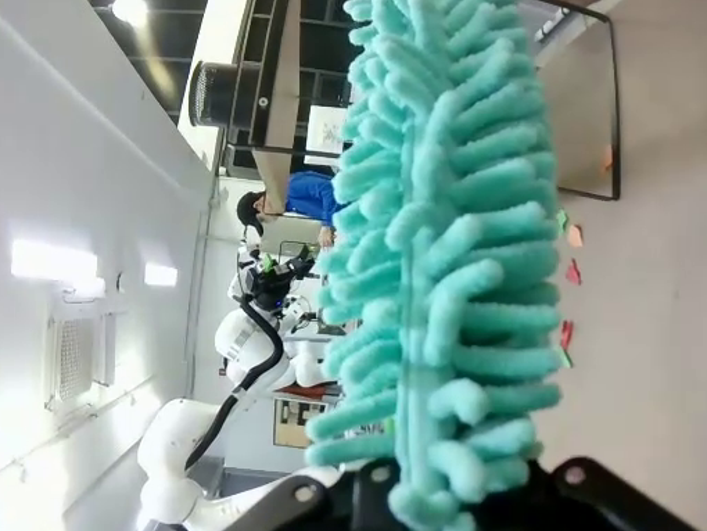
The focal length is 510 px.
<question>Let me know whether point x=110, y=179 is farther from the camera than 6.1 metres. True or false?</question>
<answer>false</answer>
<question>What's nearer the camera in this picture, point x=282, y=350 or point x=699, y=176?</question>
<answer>point x=699, y=176</answer>
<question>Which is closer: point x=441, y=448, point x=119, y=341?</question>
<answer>point x=441, y=448</answer>
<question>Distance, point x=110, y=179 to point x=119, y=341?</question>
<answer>1.18 metres</answer>
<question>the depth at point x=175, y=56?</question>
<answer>4.76 metres</answer>
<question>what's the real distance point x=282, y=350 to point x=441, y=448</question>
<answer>0.96 metres</answer>
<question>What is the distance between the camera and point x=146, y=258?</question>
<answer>3.72 metres</answer>
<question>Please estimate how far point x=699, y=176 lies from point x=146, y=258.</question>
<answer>3.89 metres</answer>
